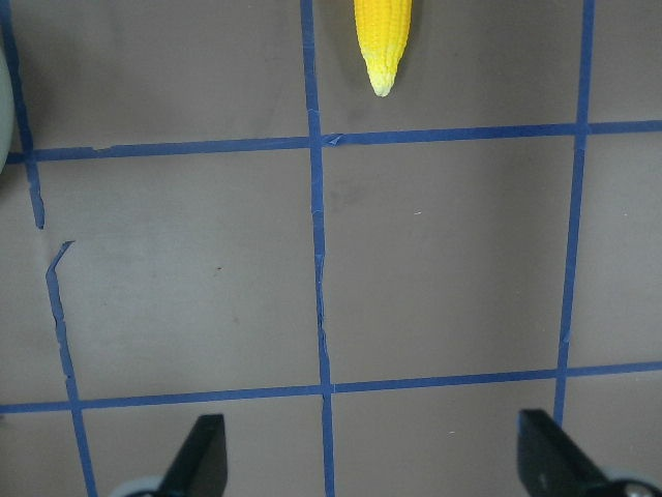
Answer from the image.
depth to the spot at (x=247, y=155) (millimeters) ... 423
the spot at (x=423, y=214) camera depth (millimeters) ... 445
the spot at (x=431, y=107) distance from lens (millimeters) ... 420
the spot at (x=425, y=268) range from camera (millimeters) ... 459
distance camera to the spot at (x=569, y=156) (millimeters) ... 438
